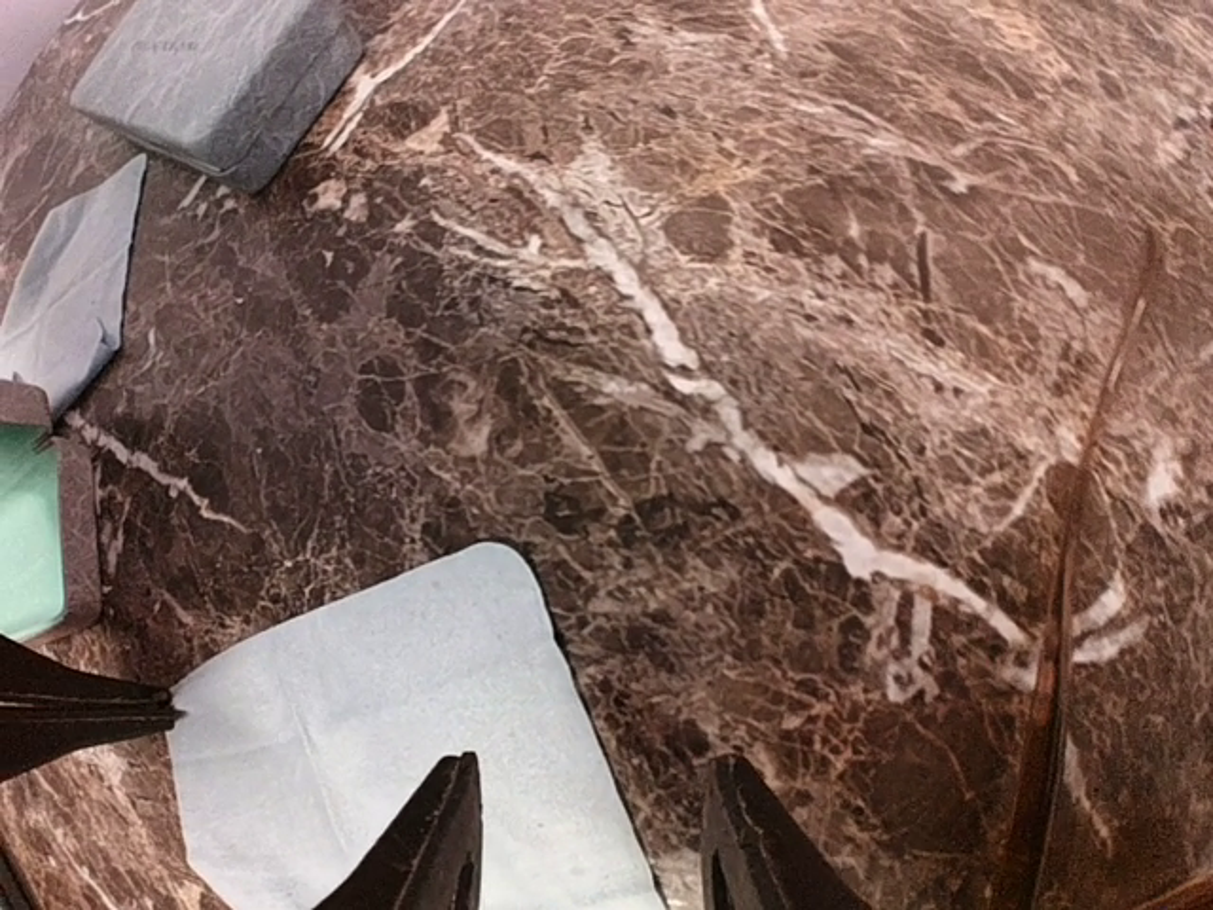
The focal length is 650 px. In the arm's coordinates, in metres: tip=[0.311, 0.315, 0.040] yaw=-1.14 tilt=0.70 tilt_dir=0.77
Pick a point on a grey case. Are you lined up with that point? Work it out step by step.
Grey case: at (213, 84)
Spot straight below the gripper: (631, 745)
Gap right in the picture ≈ -0.116 m
Gap up in the picture ≈ 0.173 m
Picture right, in the arm's axes = (cos(yaw), sin(yaw)) = (cos(-1.14), sin(-1.14)) = (0.418, -0.909)
Picture up, in the arm's axes = (-sin(yaw), cos(yaw)) = (0.909, 0.418)
Move = gap right × picture right + gap up × picture up = -0.116 × (0.418, -0.909) + 0.173 × (0.909, 0.418) = (0.109, 0.178) m
Goal = tip + move = (0.311, 0.315) + (0.109, 0.178) = (0.420, 0.493) m
Distance to move = √(0.109² + 0.178²) = 0.209 m
Lined up (within 0.02 m)? 0.209 ≥ 0.02, so no
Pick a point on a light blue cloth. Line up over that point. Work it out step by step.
Light blue cloth: at (61, 330)
Spot straight below the gripper: (631, 745)
Gap right in the picture ≈ -0.240 m
Gap up in the picture ≈ 0.127 m
Picture right, in the arm's axes = (cos(yaw), sin(yaw)) = (cos(-1.14), sin(-1.14)) = (0.418, -0.909)
Picture up, in the arm's axes = (-sin(yaw), cos(yaw)) = (0.909, 0.418)
Move = gap right × picture right + gap up × picture up = -0.240 × (0.418, -0.909) + 0.127 × (0.909, 0.418) = (0.015, 0.271) m
Goal = tip + move = (0.311, 0.315) + (0.015, 0.271) = (0.326, 0.586) m
Distance to move = √(0.015² + 0.271²) = 0.271 m
Lined up before the move (within 0.02 m)? 0.271 ≥ 0.02, so no
